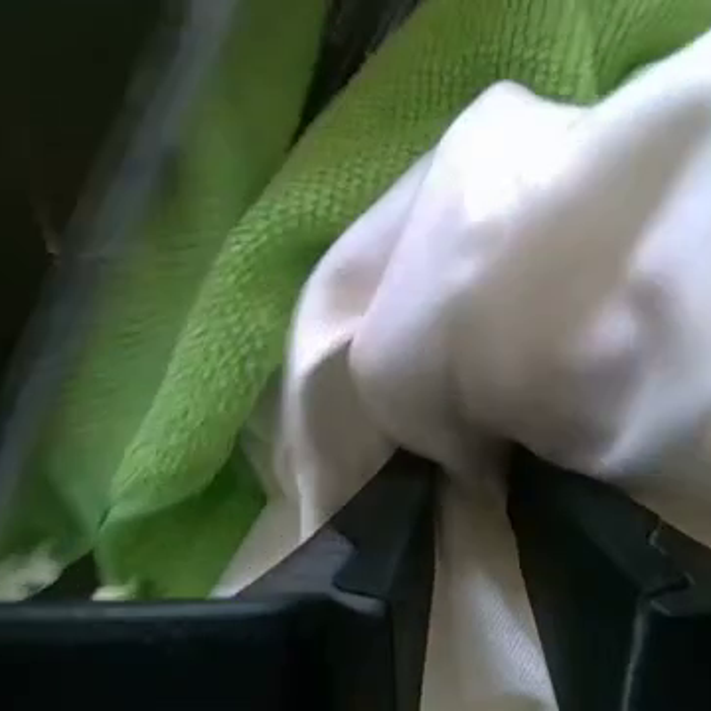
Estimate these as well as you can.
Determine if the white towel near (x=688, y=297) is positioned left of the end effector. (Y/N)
N.
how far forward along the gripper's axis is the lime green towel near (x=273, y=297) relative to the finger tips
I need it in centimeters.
About 1.2 centimeters.
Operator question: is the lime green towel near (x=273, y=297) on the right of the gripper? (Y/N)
N.
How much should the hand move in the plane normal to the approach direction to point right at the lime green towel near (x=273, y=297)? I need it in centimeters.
Left by 3.6 centimeters, up by 2.6 centimeters.
